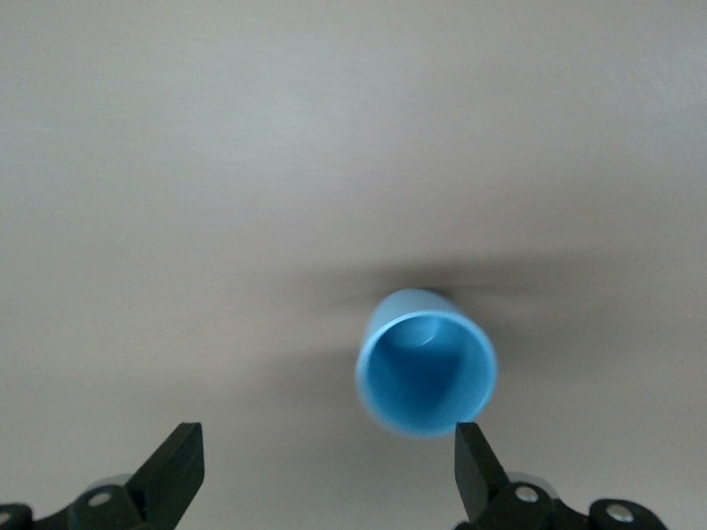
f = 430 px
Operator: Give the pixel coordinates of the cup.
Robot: 425,377
